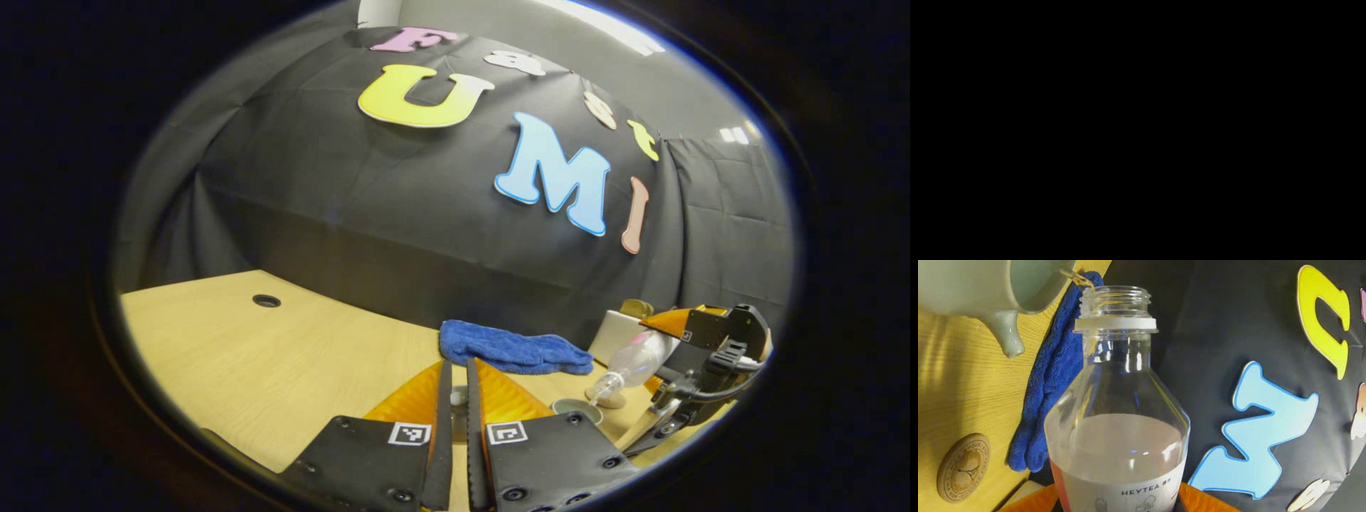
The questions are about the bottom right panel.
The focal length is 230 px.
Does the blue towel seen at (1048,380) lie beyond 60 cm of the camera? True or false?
false
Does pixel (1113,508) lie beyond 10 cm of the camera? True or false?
false
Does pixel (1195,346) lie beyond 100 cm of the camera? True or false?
false
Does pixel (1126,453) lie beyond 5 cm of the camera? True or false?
true
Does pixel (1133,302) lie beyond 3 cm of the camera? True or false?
true
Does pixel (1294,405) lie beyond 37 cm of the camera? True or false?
true
